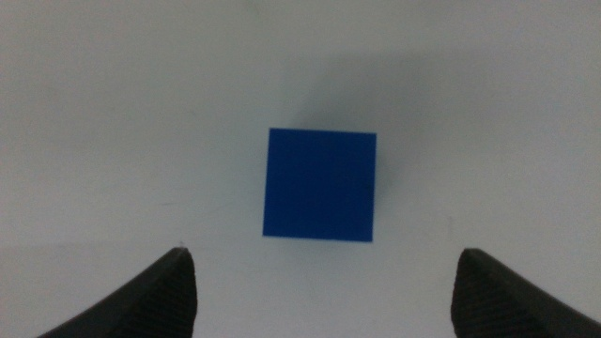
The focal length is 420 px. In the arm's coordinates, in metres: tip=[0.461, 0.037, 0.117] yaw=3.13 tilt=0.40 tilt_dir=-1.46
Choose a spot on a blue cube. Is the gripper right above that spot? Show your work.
Blue cube: pixel (319, 184)
Spot straight below the gripper: (324, 247)
Gap right in the image ≈ -0.001 m
Gap up in the image ≈ 0.027 m
Image right, in the arm's axes = (cos(yaw), sin(yaw)) = (cos(3.13), sin(3.13)) = (-1.000, 0.012)
Image up, in the arm's axes = (-sin(yaw), cos(yaw)) = (-0.012, -1.000)
Move = gap right * image right + gap up * image up = -0.001 * (-1.000, 0.012) + 0.027 * (-0.012, -1.000) = (0.001, -0.027) m
Target = tip + move = (0.461, 0.037) + (0.001, -0.027) = (0.462, 0.010) m
Length of the move = sqrt(0.001^2 + (-0.027)^2) = 0.027 m
Lined up (within 0.02 m)? 0.027 >= 0.02, so no
